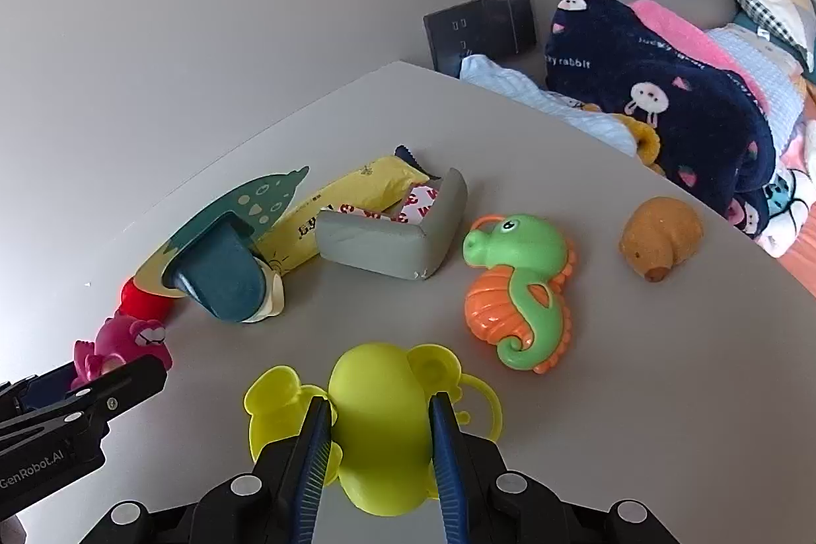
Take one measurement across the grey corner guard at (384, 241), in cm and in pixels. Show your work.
Actual size ≈ 7.4 cm
Opposite edges: (327, 260), (464, 215)
Size in pixels = sqrt((464 - 327)^2 + (260 - 215)^2) = 144 px
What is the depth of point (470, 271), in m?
0.201
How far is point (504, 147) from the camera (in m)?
0.249
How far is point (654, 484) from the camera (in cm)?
12.3
